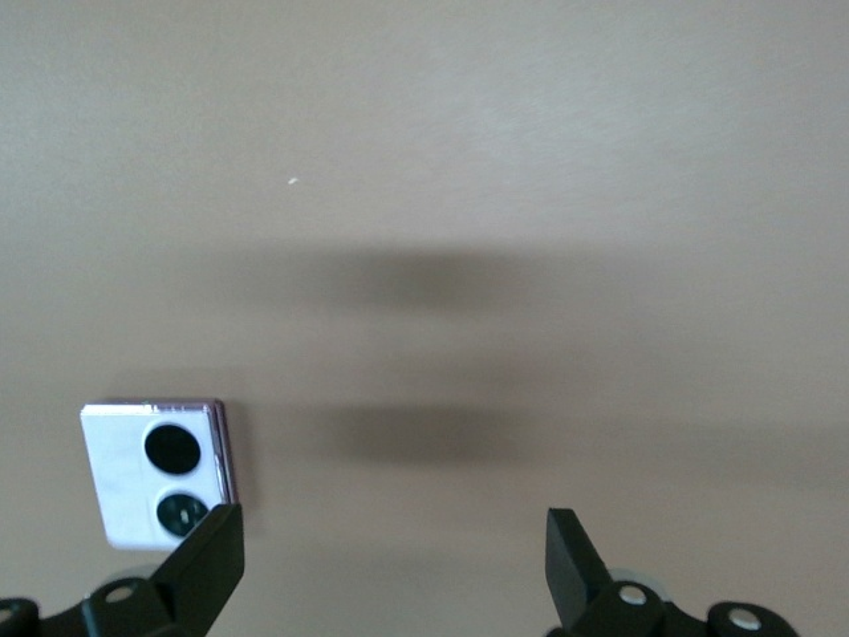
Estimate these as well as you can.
the lilac-white flip phone near (158, 473) left or right of hand:
left
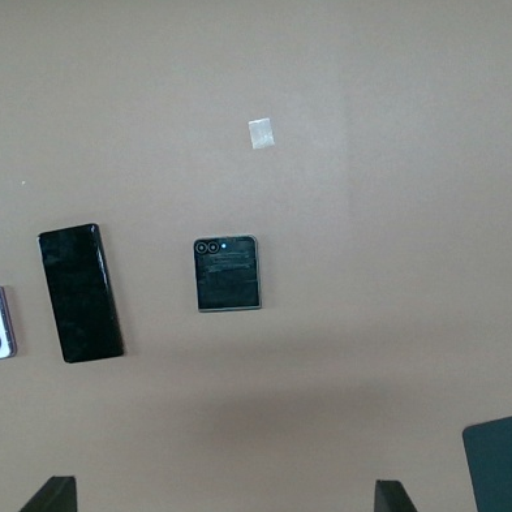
the small square black flip phone left or right of hand:
left
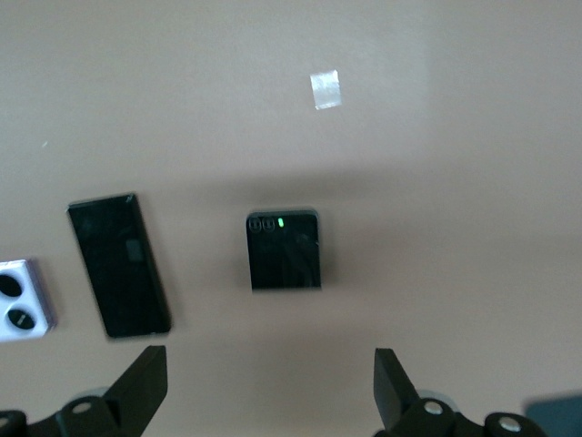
the lilac-white flip phone near (23, 301) left or right of hand:
left
